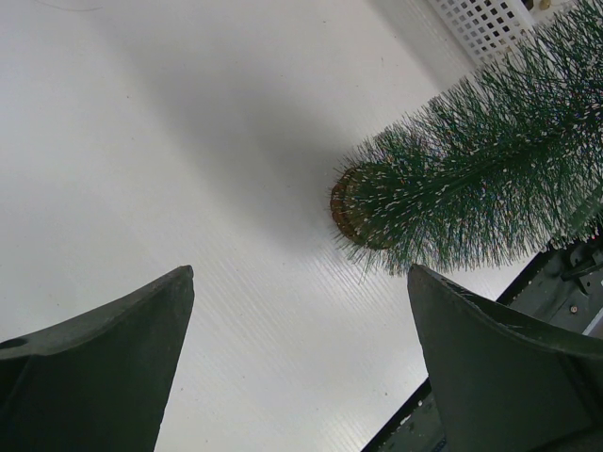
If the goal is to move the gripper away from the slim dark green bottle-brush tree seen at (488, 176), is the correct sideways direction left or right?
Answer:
left
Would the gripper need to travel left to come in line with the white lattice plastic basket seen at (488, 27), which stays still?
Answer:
No.
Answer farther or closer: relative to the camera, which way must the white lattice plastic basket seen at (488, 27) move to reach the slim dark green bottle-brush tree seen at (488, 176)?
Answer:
closer
